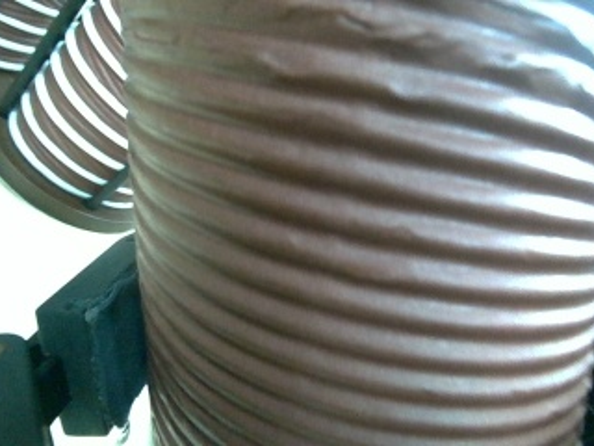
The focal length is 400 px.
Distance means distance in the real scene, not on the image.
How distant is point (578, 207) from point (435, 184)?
2.1cm

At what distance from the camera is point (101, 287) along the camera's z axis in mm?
68

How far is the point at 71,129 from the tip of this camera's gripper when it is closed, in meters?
0.16

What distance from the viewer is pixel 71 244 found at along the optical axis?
21.4 cm

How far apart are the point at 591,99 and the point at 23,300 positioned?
206 mm

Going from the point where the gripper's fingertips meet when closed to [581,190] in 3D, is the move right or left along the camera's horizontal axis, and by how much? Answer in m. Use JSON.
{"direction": "right", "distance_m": 0.022}

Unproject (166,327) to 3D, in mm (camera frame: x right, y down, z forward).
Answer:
(-19, 16, 60)

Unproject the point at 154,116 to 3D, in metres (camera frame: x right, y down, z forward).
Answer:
(-0.018, -0.014, 0.052)

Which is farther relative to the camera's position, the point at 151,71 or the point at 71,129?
the point at 71,129

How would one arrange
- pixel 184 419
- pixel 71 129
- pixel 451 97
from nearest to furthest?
pixel 451 97, pixel 184 419, pixel 71 129

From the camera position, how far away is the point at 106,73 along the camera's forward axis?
0.19 m

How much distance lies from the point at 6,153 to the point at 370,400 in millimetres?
229

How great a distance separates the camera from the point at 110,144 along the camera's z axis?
205 mm

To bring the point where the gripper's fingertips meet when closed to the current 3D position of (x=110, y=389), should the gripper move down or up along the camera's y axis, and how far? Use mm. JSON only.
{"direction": "down", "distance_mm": 18}

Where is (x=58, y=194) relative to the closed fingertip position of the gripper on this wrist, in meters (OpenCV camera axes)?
(-0.137, -0.023, 0.101)

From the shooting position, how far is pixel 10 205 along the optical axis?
0.20 m

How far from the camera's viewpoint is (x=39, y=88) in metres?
0.20

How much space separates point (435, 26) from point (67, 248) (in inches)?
8.60

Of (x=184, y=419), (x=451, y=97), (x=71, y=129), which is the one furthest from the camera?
(x=71, y=129)

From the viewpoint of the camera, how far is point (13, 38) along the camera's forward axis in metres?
0.22

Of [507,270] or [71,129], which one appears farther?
[71,129]

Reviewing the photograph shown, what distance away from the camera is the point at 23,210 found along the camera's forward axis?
205 millimetres

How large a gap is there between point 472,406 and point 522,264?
18 mm

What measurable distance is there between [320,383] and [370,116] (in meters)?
0.03

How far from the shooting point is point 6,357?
0.06 meters

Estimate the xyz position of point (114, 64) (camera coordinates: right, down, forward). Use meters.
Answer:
(-0.084, -0.073, 0.187)

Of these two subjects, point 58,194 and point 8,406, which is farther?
point 58,194
